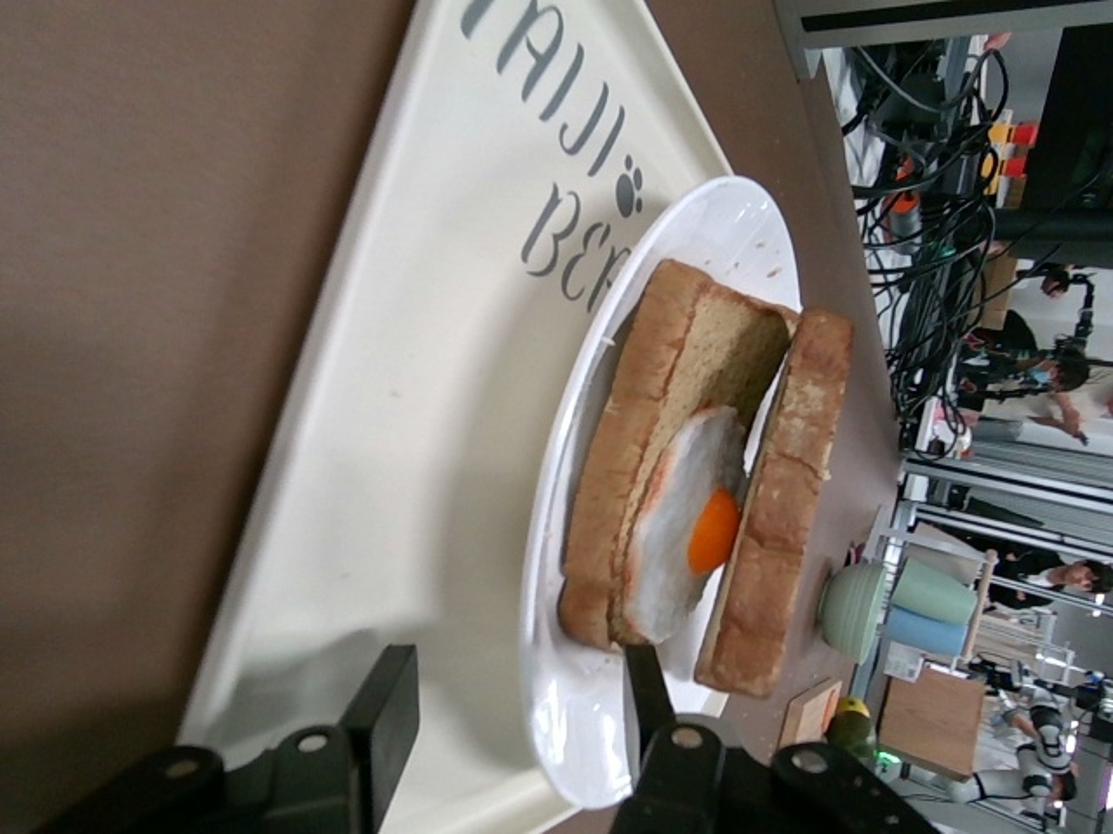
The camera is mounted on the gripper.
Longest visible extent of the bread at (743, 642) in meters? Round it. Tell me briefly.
Best guess, 0.13 metres.
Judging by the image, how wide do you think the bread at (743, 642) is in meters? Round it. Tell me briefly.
Around 0.02 metres across.
